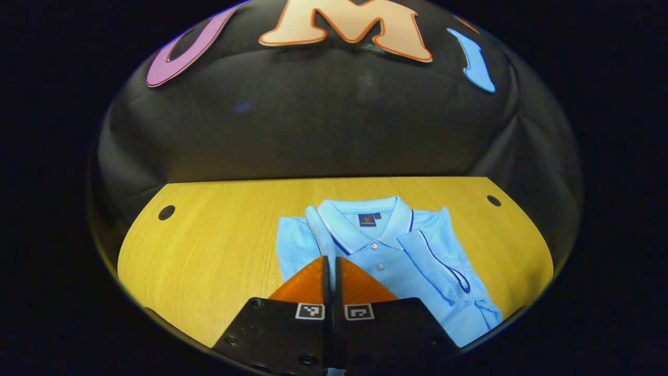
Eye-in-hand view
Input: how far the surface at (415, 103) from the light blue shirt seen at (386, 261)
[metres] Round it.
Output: 0.32 m
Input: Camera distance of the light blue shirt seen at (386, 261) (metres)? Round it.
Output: 0.19 m
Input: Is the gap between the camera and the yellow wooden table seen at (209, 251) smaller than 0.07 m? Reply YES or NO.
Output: NO
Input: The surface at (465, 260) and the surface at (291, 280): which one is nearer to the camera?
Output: the surface at (291, 280)
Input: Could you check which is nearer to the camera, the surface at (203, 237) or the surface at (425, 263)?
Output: the surface at (425, 263)
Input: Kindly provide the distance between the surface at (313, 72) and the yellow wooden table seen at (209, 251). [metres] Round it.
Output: 0.35 m
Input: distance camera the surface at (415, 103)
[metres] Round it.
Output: 0.25 m
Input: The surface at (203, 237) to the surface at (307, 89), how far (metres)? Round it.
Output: 0.32 m
